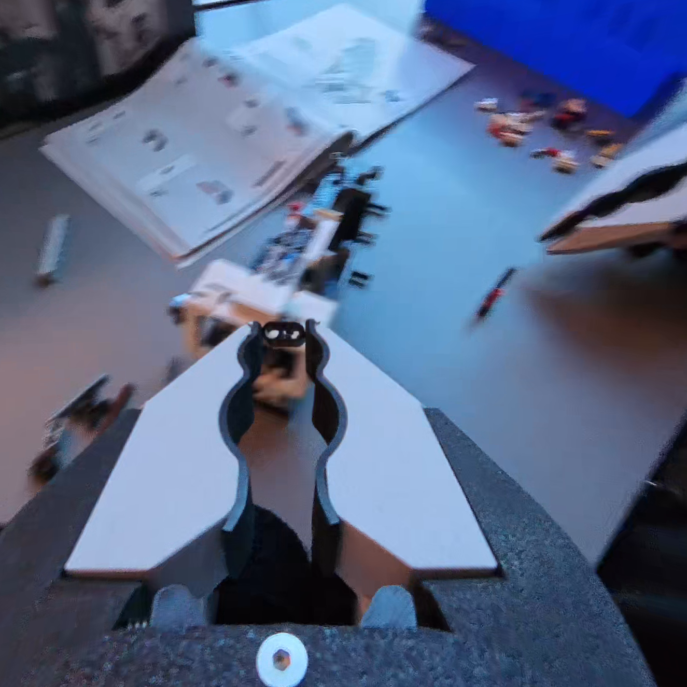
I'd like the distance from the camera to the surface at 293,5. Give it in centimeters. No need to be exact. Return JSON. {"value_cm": 50}
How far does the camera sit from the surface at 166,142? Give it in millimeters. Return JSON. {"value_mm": 342}
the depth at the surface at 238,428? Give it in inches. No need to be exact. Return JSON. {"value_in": 4}
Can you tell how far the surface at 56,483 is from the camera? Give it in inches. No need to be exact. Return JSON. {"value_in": 3}
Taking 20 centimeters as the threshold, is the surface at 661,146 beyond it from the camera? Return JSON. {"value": true}
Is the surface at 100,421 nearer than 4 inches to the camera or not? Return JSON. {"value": false}
